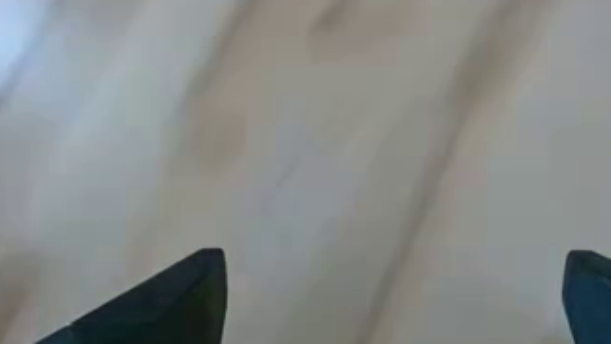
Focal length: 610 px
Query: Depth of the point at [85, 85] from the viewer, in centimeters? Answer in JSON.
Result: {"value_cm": 28.6}
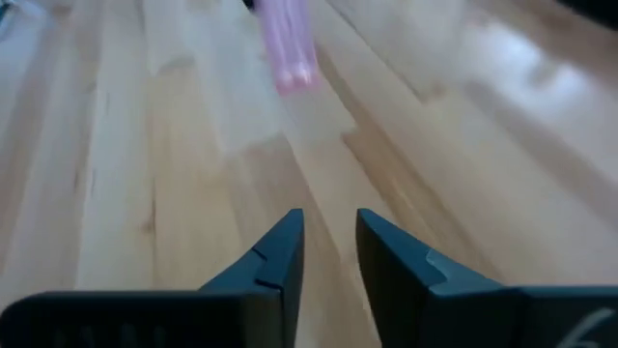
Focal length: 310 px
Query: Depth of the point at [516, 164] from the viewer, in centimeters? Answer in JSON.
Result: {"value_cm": 15.8}
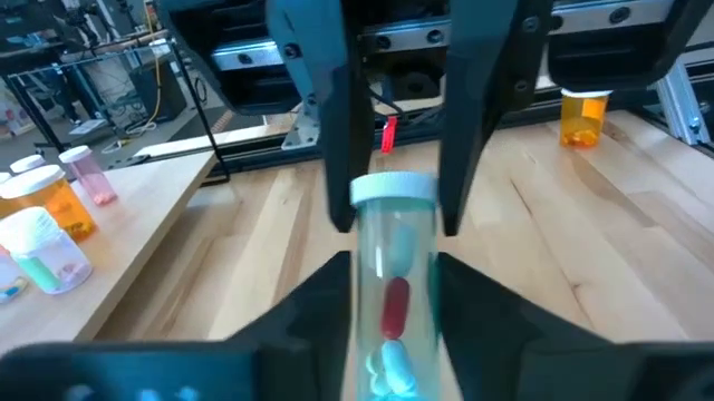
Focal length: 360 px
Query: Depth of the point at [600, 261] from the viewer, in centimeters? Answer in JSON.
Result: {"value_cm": 25.8}
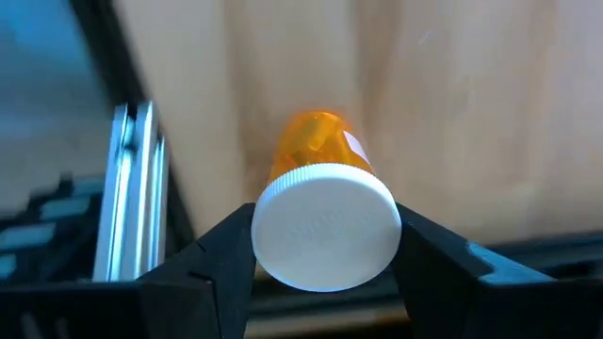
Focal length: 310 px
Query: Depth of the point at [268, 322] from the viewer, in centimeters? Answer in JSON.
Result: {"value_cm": 17.5}
